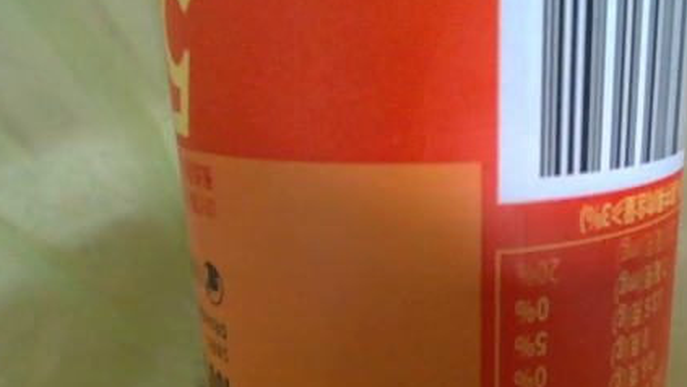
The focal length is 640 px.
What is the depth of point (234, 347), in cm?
6.2
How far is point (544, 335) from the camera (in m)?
0.06
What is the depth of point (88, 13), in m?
0.15
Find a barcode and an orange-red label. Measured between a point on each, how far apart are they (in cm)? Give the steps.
Barcode: pixel (596, 70), depth ≈ 5.4 cm
Orange-red label: pixel (426, 21), depth ≈ 4.9 cm
Offset in the image plane ≈ 1.4 cm
Depth offset = 5.4 - 4.9 = 0.5 cm
Straight-line distance = √(offset in the image plane² + depth offset²) = √(1.4² + 0.5²) = 1.5 cm
